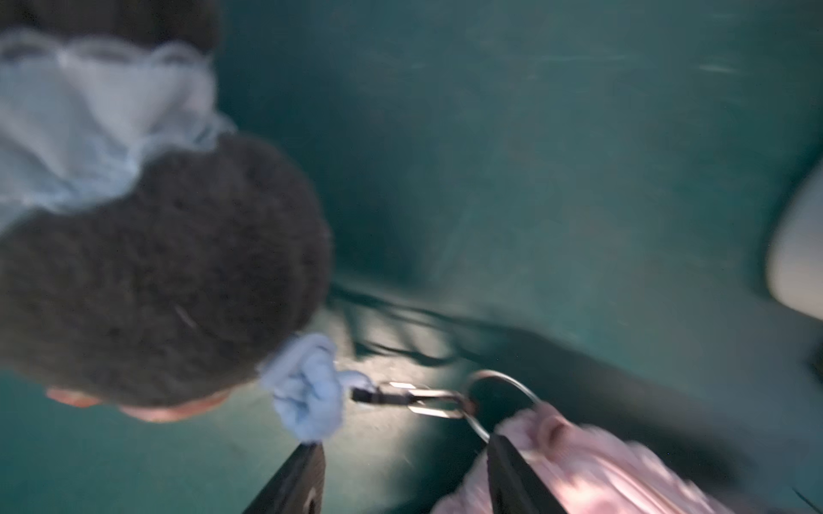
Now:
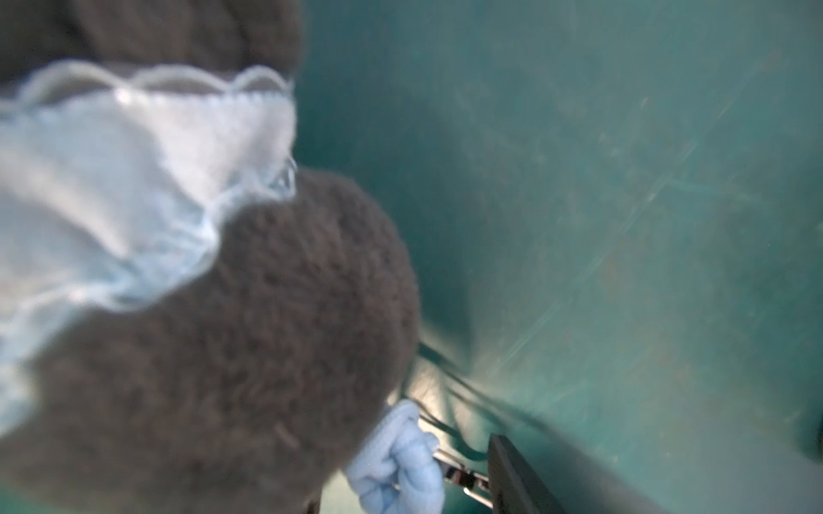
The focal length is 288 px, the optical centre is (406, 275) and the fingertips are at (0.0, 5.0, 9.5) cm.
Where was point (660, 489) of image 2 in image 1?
[626, 356]
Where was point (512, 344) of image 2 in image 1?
[445, 245]
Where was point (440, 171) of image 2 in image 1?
[333, 100]
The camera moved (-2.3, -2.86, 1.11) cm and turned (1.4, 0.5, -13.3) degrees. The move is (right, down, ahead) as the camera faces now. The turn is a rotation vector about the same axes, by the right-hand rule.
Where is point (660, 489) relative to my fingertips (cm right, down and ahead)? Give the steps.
Match in image 1: (626, 356)
Lens distortion: small, but non-square pixels can throw off triangulation
Estimated depth ≈ 14.1 cm
Right of the camera ≈ 12.5 cm
Down from the camera ≈ 9.8 cm
Offset = (right, down, depth) - fingertips = (12.5, 9.8, 14.1) - (0.0, 5.0, 9.5) = (12.5, 4.8, 4.6) cm
Between the fingers? no
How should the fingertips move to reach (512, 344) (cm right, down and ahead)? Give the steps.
Match in image 1: (445, 245)
Lens distortion: small
With the camera's turn undone = (445, 245) rotated by (-1.4, -0.5, 13.3) degrees = (447, 262)
Parallax in y = 262 - 344 = -82 px
Pixels from centre = 262 - 275 = -13 px
Depth = (focal length * move down - pixels from centre * move ahead) / parallax = (288 * (-2.86) - (-13) * 1.11) / (-82) = (-823.68 - (-14.43)) / (-82) = -809.25 / (-82) = 9.9 cm
Right of the camera ≈ 3.6 cm
Down from the camera ≈ 2.2 cm
Offset = (right, down, depth) - fingertips = (3.6, 2.2, 9.9) - (0.0, 5.0, 9.5) = (3.6, -2.8, 0.4) cm
Between the fingers? no
